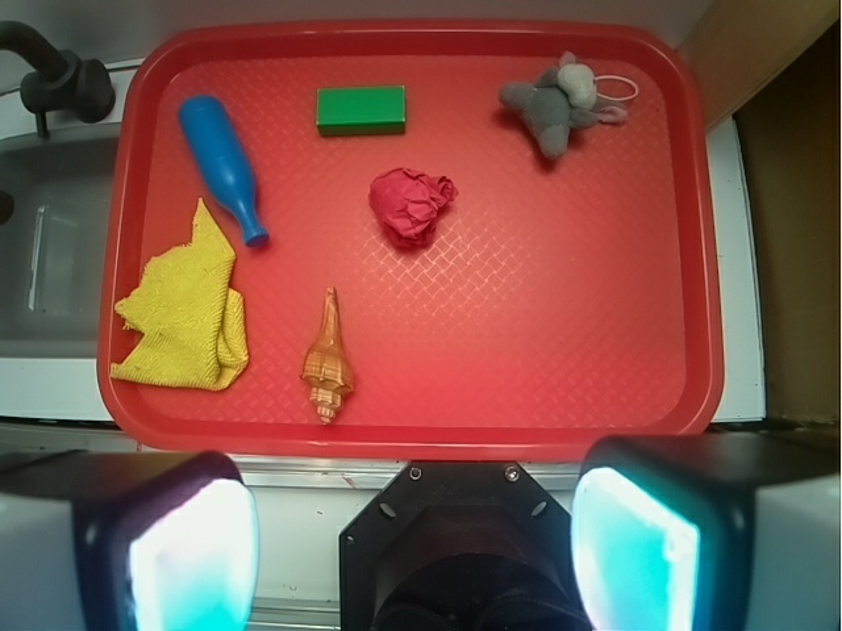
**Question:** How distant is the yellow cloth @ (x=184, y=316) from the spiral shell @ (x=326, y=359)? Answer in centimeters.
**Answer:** Between the spiral shell @ (x=326, y=359) and the yellow cloth @ (x=184, y=316), the distance is 10.7 cm.

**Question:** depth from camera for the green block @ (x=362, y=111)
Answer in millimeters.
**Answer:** Seen from the camera, the green block @ (x=362, y=111) lies at a depth of 307 mm.

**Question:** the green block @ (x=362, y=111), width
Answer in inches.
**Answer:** For the green block @ (x=362, y=111), the width is 1.4 in.

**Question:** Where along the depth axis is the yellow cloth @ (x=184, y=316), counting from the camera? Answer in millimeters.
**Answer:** The camera is separated from the yellow cloth @ (x=184, y=316) by 296 mm.

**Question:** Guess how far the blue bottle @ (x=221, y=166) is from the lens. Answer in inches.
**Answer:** The blue bottle @ (x=221, y=166) is at a depth of 11.5 in.

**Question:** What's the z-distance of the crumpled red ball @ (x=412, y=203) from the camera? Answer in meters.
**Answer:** Relative to the camera, the crumpled red ball @ (x=412, y=203) sits at a depth of 0.272 m.

